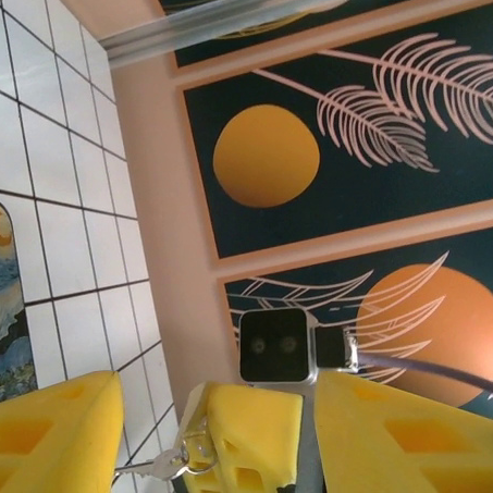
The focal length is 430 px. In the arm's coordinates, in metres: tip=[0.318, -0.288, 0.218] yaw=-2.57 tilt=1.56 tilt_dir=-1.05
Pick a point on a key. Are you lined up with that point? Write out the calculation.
Key: at (169, 465)
Where the gripper would land if it went straight down: left of the image
Gap right in the image ≈ 0.068 m
Gap up in the image ≈ 0.031 m
Image right, in the arm's axes = (cos(yaw), sin(yaw)) = (cos(-2.57), sin(-2.57)) = (-0.841, -0.541)
Image up, in the arm's axes = (-sin(yaw), cos(yaw)) = (0.541, -0.841)
Move = gap right × image right + gap up × image up = 0.068 × (-0.841, -0.541) + 0.031 × (0.541, -0.841) = (-0.040, -0.063) m
Target = tip + move = (0.318, -0.288) + (-0.040, -0.063) = (0.278, -0.351) m
Length of the move = √((-0.040)² + (-0.063)²) = 0.075 m
Lined up (within 0.02 m)? 0.075 ≥ 0.02, so no
